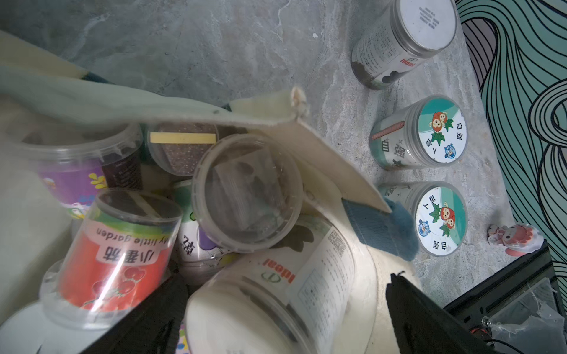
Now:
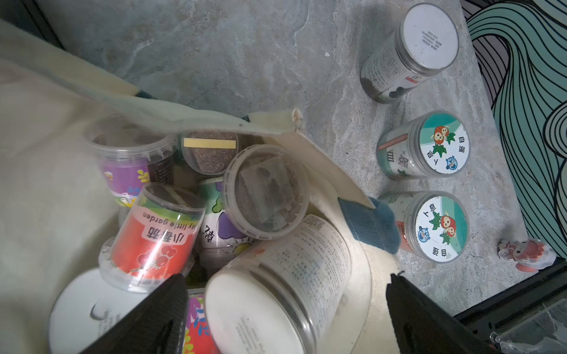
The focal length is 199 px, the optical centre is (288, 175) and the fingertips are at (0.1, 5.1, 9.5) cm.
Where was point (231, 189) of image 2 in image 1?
[200, 189]
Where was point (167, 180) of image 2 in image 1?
[132, 183]
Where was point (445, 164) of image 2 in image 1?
[444, 152]
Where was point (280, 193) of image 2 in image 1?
[267, 194]
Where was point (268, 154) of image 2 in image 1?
[251, 146]
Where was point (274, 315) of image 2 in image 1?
[268, 337]
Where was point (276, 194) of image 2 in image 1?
[261, 195]
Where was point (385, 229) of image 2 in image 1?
[403, 235]
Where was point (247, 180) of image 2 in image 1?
[223, 178]
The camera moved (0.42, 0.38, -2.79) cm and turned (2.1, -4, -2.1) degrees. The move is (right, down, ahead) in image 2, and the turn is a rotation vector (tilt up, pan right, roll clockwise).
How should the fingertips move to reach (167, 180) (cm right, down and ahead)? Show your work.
Match in image 1: (132, 183)
Lens distortion: small
Without the rotation = (132, 183) rotated by (-2.1, 4, 2.1) degrees = (153, 185)
Shift in x = 153 - 167 = -14 px
Pixels from centre = 153 - 288 = -135 px
Depth = (focal length × move right - pixels from centre × move ahead) / shift = (199 × 0.42 - (-135) × (-2.79)) / (-14) = (83.58 - 376.65) / (-14) = -293.07 / (-14) = 20.9 cm
Right of the camera = (x - centre x) × depth / focal length = (167 - 288) × 20.9 / 199 = -12.7 cm
Down from the camera = (y - centre y) × depth / focal length = (180 - 175) × 20.9 / 199 = 0.5 cm
Offset = (right, down, depth) - fingertips = (-12.7, 0.5, 20.9) - (0.1, 5.1, 9.5) = (-12.8, -4.6, 11.4) cm
Between the fingers? no
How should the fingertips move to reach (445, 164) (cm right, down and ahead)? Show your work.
Match in image 1: (444, 152)
Lens distortion: small
Without the rotation = (444, 152) rotated by (-2.1, 4, 2.1) degrees = (468, 165)
Shift in x = 468 - 445 = 23 px
Pixels from centre = 468 - 288 = 180 px
Depth = (focal length × move right - pixels from centre × move ahead) / shift = (199 × 0.42 - 180 × (-2.79)) / 23 = (83.58 - (-502.2)) / 23 = 585.78 / 23 = 25.5 cm
Right of the camera = (x - centre x) × depth / focal length = (445 - 288) × 25.5 / 199 = 20.1 cm
Down from the camera = (y - centre y) × depth / focal length = (164 - 175) × 25.5 / 199 = -1.4 cm
Offset = (right, down, depth) - fingertips = (20.1, -1.4, 25.5) - (0.1, 5.1, 9.5) = (20.0, -6.5, 16.0) cm
Between the fingers? no
